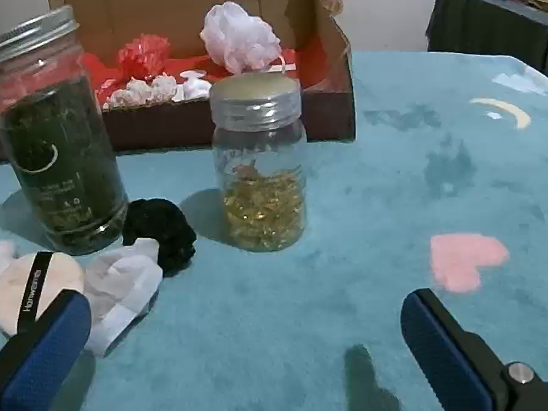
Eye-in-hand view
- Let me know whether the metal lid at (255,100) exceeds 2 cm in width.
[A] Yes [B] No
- [A] Yes
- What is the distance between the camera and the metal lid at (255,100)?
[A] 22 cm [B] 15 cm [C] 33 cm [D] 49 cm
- [B] 15 cm
